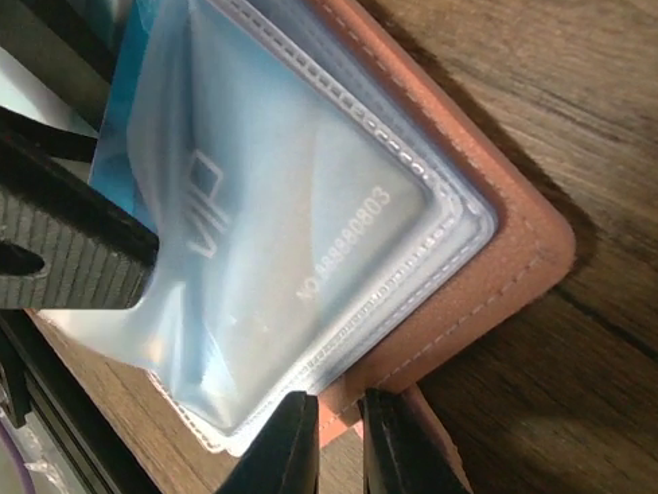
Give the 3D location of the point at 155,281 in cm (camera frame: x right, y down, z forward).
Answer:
(-3.7, 0.7, 11.1)

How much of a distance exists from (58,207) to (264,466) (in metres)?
0.045

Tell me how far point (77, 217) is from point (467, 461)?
0.239ft

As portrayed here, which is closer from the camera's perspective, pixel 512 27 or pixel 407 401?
pixel 512 27

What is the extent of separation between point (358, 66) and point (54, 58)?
5.6 cm

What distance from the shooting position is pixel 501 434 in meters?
0.081

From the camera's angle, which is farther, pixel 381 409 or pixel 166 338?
pixel 166 338

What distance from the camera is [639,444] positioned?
0.066m

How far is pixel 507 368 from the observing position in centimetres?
7.6

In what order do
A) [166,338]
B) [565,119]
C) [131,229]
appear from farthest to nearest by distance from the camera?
1. [166,338]
2. [131,229]
3. [565,119]

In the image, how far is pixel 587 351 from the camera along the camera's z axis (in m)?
0.067

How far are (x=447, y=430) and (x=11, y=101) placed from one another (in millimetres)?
133

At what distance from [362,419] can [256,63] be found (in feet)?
0.201

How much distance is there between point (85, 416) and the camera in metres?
0.268

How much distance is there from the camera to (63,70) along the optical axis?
0.091m

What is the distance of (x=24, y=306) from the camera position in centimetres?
8.8

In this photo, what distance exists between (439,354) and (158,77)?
6.5 centimetres

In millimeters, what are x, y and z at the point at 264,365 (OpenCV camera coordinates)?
(-13, 23, 103)

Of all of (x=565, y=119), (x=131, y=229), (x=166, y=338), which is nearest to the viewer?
(x=565, y=119)

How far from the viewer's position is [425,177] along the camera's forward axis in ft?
0.222

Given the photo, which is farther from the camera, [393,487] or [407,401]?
[407,401]

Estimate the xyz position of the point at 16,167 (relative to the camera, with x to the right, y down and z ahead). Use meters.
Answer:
(-0.042, -0.011, 0.070)

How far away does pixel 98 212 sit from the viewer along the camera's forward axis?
0.256 ft
